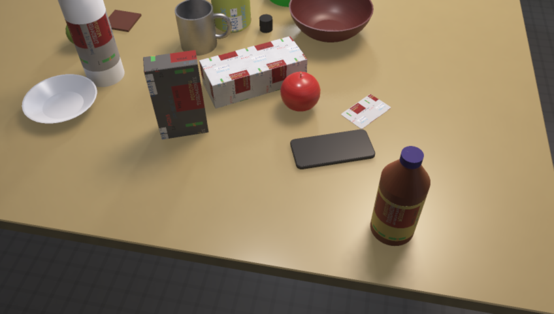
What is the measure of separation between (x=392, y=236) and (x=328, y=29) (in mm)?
564

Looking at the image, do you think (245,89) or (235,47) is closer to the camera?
(245,89)

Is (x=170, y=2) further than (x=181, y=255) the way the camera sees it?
Yes

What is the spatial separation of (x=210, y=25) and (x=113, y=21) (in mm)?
269

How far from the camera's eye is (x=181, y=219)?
2.731 feet

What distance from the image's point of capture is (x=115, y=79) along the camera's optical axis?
3.441ft

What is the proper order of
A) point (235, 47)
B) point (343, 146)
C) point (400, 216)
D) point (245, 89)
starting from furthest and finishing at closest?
point (235, 47)
point (245, 89)
point (343, 146)
point (400, 216)

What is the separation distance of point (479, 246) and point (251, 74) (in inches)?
19.70

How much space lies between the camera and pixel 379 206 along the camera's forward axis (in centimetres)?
75.1

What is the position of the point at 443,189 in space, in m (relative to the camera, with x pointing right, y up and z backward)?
(0.280, -0.054, -0.866)

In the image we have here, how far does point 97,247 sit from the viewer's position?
65.37 inches

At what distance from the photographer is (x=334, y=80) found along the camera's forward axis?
1054 mm

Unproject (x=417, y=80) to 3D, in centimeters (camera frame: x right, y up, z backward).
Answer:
(28.6, 15.5, -104.9)

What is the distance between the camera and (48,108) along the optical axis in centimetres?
100.4

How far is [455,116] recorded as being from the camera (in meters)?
0.979

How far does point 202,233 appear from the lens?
2.673 ft

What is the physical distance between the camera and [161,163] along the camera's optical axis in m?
0.912

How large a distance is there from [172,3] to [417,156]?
807mm

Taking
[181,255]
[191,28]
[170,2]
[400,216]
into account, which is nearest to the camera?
[400,216]

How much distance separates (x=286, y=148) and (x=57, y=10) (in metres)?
0.708

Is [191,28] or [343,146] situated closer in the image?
[343,146]

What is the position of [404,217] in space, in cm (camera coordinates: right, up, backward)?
(18.3, -8.7, -73.6)

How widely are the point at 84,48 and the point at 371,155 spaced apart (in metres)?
0.574
